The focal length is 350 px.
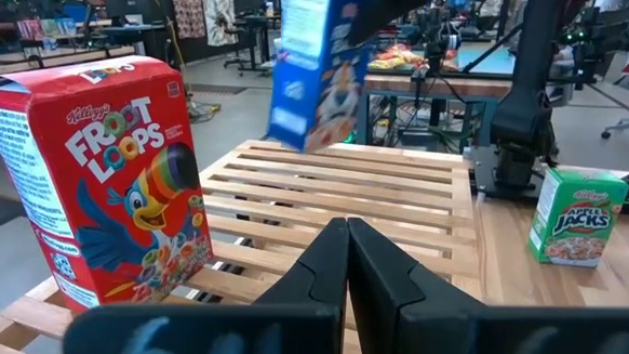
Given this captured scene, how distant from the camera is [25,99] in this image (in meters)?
0.128

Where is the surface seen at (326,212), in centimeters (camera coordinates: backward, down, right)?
(-27.9, 2.8, 1.0)

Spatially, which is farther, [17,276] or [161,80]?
[17,276]

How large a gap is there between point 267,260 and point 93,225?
0.104 metres

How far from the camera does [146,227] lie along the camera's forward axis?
17.7cm

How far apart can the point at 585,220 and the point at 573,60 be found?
56.73 inches

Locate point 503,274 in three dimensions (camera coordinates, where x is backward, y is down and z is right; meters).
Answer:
(-0.445, 0.125, 0.242)

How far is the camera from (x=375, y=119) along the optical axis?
2.185 m

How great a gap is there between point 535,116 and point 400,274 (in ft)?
1.888

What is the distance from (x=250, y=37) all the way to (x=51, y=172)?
6063 mm

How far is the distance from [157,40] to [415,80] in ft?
10.021

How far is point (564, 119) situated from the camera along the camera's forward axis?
3.403 meters

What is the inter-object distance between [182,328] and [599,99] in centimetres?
518.3

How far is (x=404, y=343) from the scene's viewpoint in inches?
2.28

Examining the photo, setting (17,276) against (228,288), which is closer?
(228,288)

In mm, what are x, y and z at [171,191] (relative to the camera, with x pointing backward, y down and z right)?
(-187, 7, -76)

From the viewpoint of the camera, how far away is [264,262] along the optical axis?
22.3 centimetres

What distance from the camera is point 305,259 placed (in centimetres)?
7.5

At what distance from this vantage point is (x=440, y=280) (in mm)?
67

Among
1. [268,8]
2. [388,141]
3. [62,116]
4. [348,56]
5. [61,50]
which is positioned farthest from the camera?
[268,8]

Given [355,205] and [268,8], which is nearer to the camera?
[355,205]

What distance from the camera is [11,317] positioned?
0.620 feet

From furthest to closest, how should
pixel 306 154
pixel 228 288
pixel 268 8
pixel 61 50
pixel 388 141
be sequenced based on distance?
1. pixel 268 8
2. pixel 61 50
3. pixel 388 141
4. pixel 306 154
5. pixel 228 288
